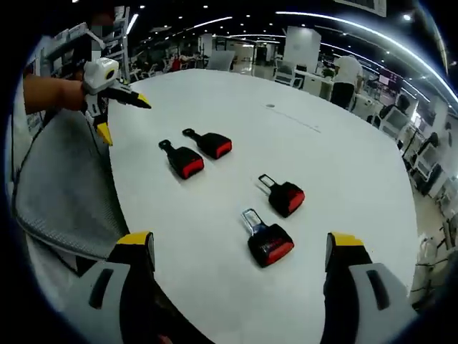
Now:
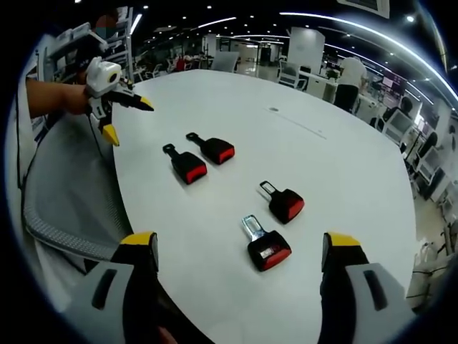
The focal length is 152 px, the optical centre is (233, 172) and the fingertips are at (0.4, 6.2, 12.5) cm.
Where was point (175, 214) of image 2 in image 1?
[172, 209]
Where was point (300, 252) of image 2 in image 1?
[303, 245]
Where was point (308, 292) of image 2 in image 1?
[311, 287]
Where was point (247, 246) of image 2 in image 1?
[248, 240]
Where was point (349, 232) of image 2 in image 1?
[350, 230]
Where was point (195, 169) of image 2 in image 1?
[191, 164]
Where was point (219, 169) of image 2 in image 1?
[216, 163]
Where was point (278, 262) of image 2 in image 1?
[280, 257]
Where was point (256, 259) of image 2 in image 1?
[257, 255]
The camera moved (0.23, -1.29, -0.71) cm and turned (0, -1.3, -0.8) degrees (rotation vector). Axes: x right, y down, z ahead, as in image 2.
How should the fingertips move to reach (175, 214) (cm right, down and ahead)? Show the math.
Match in image 1: (172, 209)
Lens distortion: small
Corrected for the turn = (172, 209) rotated by (0, 1.3, 0.8) degrees = (175, 208)
Parallax in y = 208 − 214 = -6 px, too small to triangulate
Depth by eye ≈ 25.2 cm
Right of the camera ≈ -10.3 cm
Down from the camera ≈ 7.6 cm
Offset = (right, down, depth) − fingertips = (-10.3, 7.6, 25.2) − (0.4, 6.2, 12.5) = (-10.7, 1.4, 12.7) cm
Between the fingers? no
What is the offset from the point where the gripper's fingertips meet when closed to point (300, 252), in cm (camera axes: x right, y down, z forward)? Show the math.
Match in image 1: (303, 245)
Lens distortion: too large to triangulate
Depth by eye ≈ 20.8 cm
Right of the camera ≈ 11.2 cm
Down from the camera ≈ 13.3 cm
Offset = (right, down, depth) − fingertips = (11.2, 13.3, 20.8) − (0.4, 6.2, 12.5) = (10.8, 7.1, 8.3) cm
Between the fingers? no
